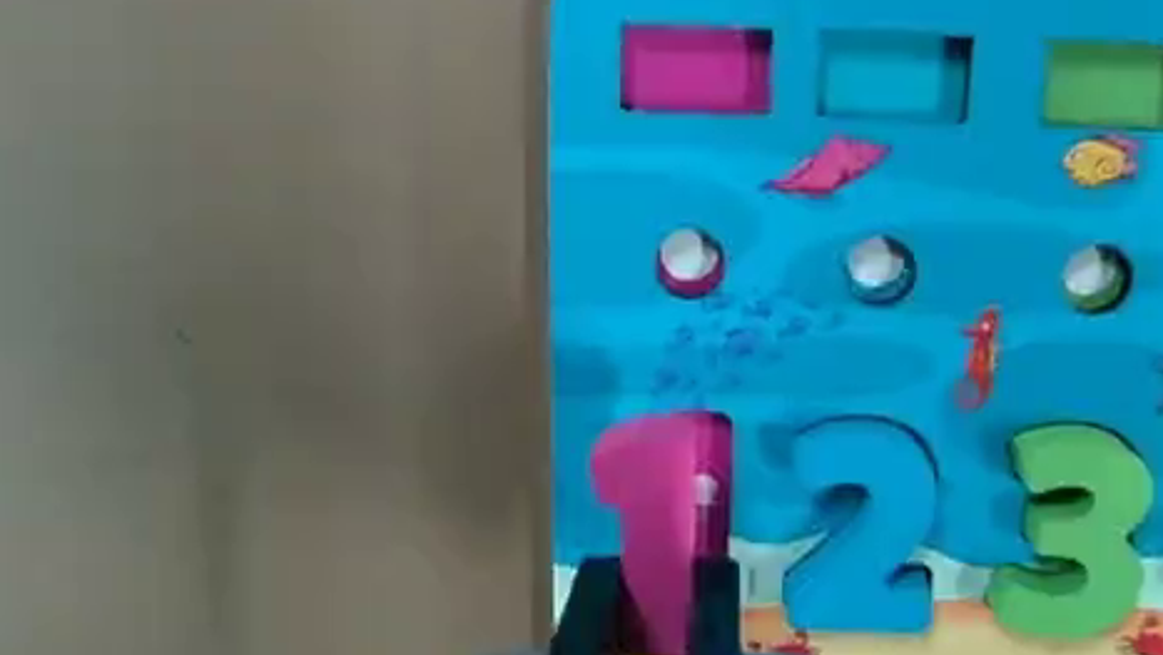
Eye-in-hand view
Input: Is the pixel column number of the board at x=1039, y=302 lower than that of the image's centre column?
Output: no
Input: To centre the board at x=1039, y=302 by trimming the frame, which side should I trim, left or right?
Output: left
